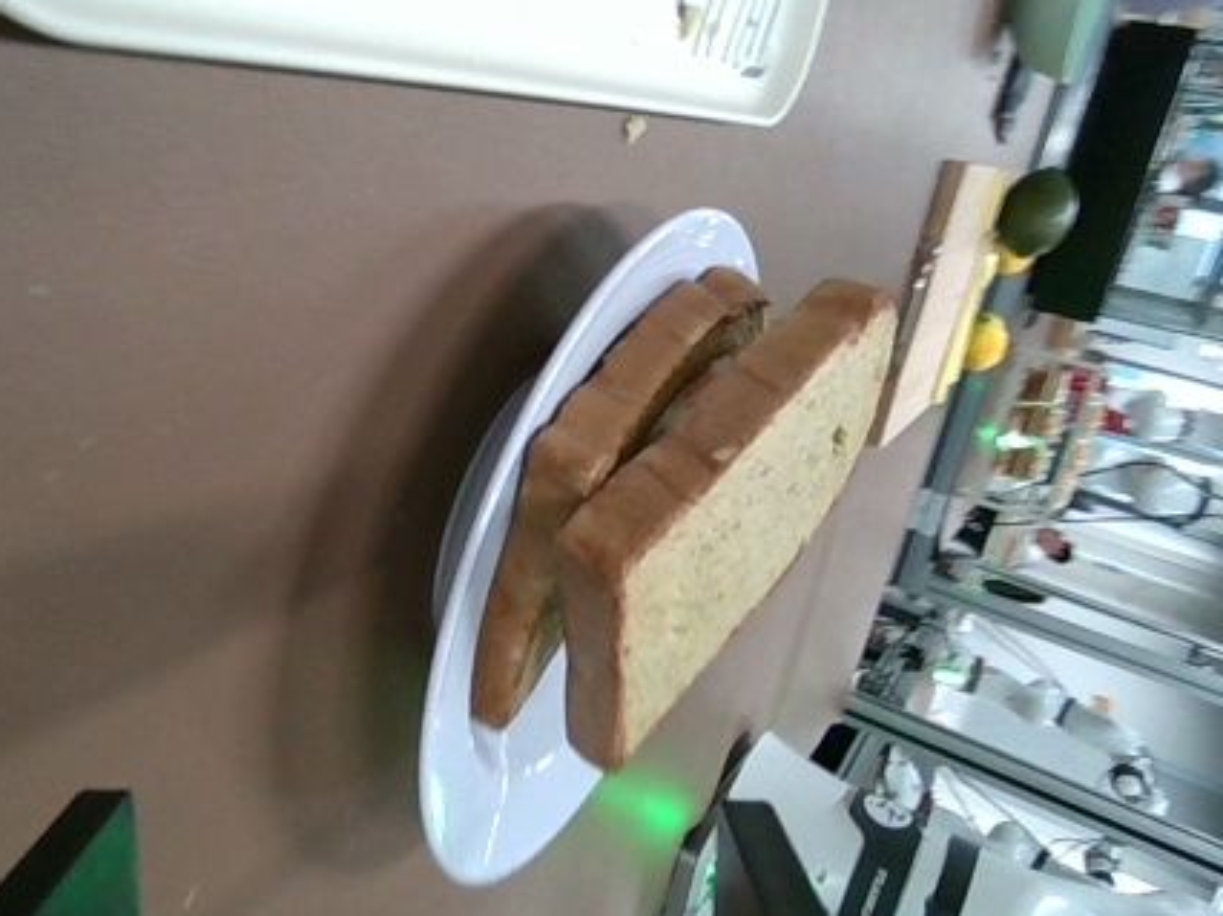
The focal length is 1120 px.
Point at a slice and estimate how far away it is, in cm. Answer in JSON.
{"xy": [681, 544], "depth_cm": 27.8}
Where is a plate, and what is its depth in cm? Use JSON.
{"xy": [498, 788], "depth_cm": 35.7}
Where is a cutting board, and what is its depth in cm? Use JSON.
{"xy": [957, 262], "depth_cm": 97.1}
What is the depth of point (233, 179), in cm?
20.5
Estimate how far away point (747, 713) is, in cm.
86.7
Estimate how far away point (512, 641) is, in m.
0.31
